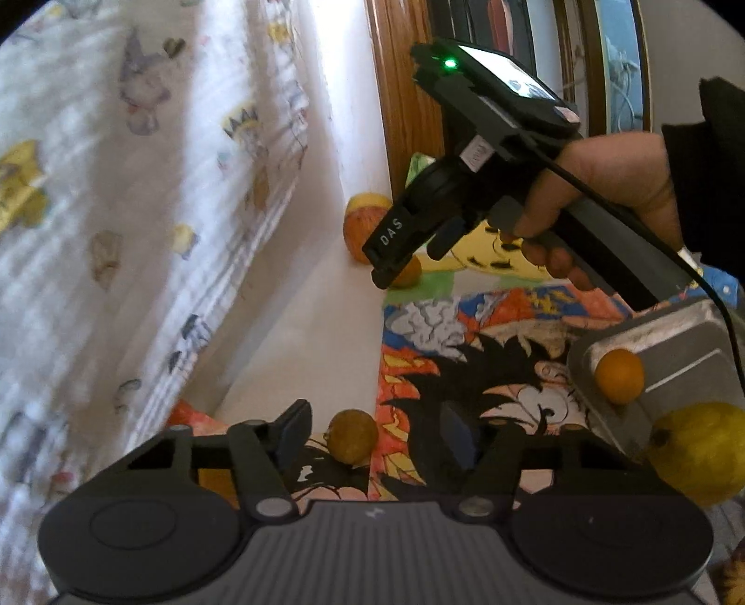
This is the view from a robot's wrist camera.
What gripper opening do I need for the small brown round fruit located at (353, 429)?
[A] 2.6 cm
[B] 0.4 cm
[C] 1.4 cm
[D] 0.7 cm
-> A
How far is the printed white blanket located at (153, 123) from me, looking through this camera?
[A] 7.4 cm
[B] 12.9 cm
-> B
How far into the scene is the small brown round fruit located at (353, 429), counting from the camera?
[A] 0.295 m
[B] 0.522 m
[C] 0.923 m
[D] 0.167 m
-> D
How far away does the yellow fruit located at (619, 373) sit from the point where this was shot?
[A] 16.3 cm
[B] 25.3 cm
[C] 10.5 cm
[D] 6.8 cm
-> A
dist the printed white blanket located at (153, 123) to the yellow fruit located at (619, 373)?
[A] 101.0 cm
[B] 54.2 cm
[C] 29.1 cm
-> C
